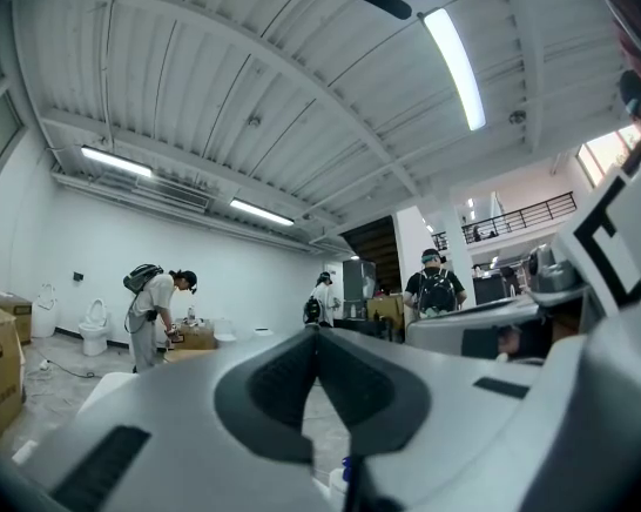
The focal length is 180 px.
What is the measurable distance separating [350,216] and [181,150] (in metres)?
2.980

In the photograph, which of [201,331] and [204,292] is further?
[204,292]

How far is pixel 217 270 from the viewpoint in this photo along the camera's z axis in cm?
320.4

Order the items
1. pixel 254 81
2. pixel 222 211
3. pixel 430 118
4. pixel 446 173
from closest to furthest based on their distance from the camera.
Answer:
1. pixel 254 81
2. pixel 430 118
3. pixel 446 173
4. pixel 222 211

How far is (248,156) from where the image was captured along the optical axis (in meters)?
1.976

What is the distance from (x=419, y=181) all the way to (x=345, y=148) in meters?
1.369

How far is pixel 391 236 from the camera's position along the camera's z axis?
3649 mm

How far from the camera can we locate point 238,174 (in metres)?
2.231

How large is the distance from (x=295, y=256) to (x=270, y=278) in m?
0.944

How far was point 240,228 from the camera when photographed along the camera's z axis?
10.967ft

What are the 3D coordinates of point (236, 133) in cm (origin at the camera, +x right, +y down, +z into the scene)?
(-94.9, -136.9, 160.4)

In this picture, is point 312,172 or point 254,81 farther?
point 312,172

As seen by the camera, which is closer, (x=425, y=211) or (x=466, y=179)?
(x=466, y=179)

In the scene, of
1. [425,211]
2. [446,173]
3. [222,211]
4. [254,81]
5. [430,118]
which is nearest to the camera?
[254,81]

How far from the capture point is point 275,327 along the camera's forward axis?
3854mm

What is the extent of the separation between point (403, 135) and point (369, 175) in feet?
2.112

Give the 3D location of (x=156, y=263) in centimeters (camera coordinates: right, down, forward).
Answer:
(-285.1, 18.8, 243.3)

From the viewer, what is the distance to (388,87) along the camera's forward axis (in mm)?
1135

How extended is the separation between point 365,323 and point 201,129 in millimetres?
3242

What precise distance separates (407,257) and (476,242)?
17.091ft

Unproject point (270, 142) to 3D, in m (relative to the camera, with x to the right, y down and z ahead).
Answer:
(-0.589, -1.329, 1.795)

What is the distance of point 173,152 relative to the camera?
1.599m

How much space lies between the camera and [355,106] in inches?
53.35
